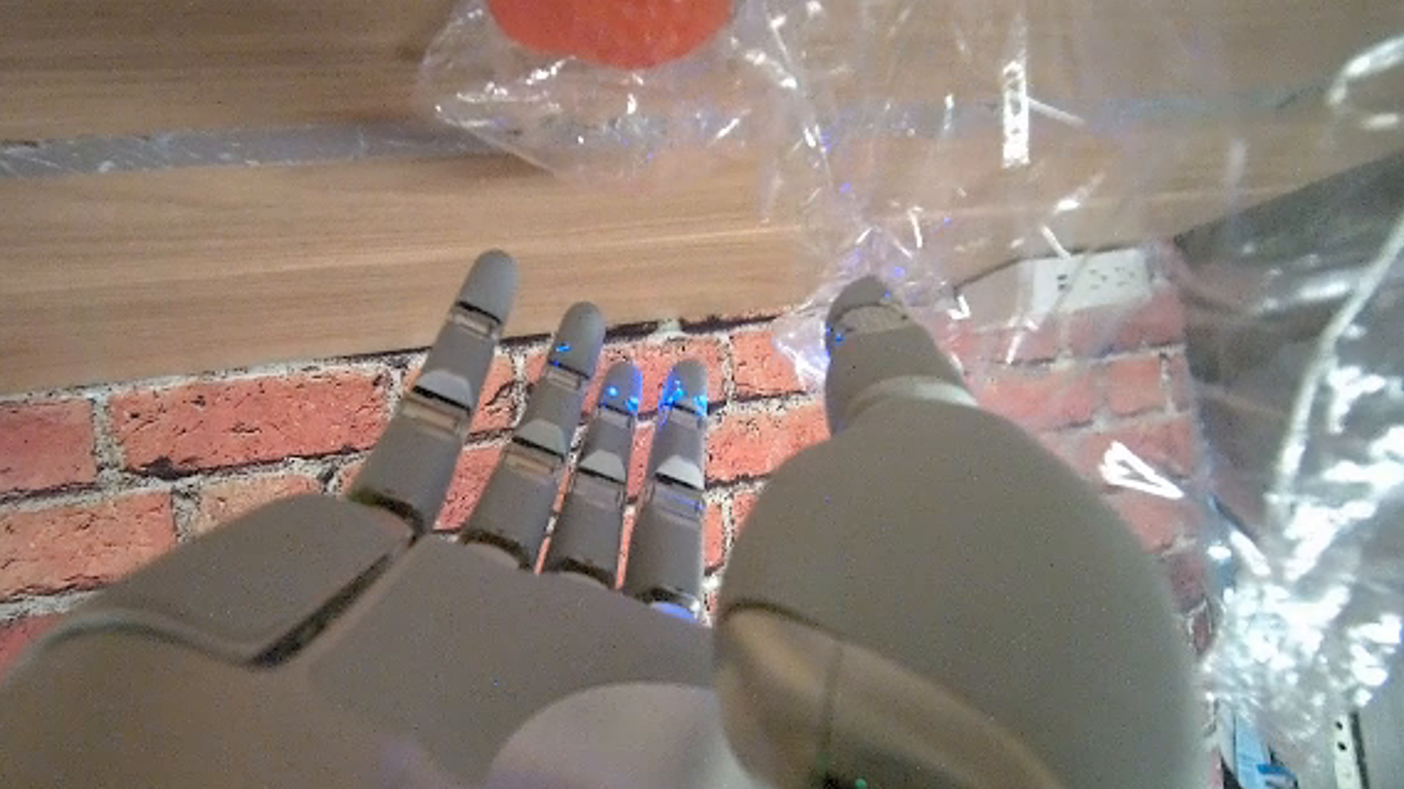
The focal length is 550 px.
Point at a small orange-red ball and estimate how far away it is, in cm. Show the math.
Location: (604, 13)
Edges: (498, 25), (725, 25)
Span in pixels = 725 - 498 = 227 px
Actual span ≈ 6.4 cm
Distance = focal length * actual span / span in pixels = 550 * 6.4 / 227 = 15.5 cm
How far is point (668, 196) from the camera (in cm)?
25.6
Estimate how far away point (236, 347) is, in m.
0.36
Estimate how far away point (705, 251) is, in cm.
33.6
